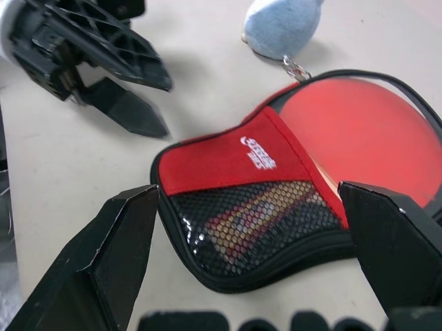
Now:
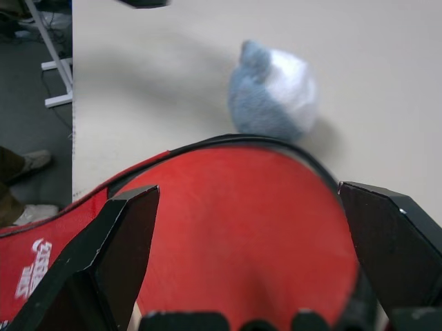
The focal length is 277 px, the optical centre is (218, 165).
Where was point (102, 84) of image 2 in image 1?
out of view
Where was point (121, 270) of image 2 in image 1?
on the gripper
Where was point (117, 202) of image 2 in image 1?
on the gripper
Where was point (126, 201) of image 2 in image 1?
on the gripper
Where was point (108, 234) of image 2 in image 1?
on the gripper
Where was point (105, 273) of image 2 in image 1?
on the gripper
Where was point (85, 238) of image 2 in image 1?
on the gripper
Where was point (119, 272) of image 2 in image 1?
on the gripper
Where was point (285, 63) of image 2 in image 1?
out of view
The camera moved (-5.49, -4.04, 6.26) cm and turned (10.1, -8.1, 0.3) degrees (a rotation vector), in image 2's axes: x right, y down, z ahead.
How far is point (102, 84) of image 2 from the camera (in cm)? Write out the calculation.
In image 1: out of view, so can't triangulate
Estimated depth ≈ 29.0 cm
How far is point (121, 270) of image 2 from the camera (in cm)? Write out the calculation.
In image 1: it moves with the camera, so can't triangulate
Estimated depth ≈ 7.0 cm
